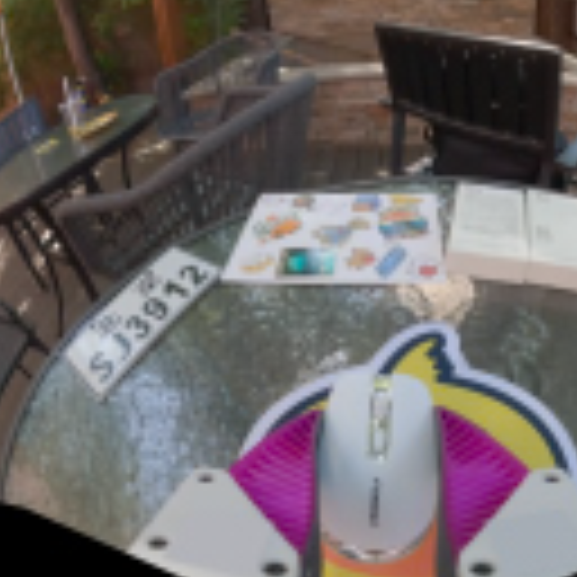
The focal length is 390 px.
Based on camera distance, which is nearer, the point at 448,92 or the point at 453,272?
the point at 453,272

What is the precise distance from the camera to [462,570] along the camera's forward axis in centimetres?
5.9

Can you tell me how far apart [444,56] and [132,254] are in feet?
2.82

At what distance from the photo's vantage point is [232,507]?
89 millimetres

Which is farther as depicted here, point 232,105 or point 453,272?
point 232,105

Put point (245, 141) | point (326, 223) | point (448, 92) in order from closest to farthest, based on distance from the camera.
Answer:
point (326, 223) < point (245, 141) < point (448, 92)

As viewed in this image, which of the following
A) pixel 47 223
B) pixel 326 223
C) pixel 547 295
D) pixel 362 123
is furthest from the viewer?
pixel 362 123

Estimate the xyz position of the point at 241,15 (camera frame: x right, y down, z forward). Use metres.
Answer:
(-0.571, -2.420, 2.938)

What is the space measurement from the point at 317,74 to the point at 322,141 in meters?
0.42

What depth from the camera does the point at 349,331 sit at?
314 mm

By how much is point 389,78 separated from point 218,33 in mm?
2799

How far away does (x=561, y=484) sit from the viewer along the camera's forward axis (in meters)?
0.08

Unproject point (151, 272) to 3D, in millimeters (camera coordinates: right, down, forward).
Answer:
(-153, -15, 417)

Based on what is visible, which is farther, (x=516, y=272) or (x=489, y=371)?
(x=516, y=272)

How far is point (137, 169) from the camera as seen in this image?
249.9 centimetres

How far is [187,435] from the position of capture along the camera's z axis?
0.904ft

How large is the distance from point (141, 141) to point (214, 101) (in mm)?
1286

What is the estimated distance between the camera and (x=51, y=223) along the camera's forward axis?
964 mm

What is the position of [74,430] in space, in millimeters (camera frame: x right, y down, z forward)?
(-198, 125, 293)

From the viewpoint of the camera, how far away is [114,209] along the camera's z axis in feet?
2.07

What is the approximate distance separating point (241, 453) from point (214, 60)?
6.777ft

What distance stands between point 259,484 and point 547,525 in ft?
0.25

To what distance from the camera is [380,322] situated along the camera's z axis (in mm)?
314
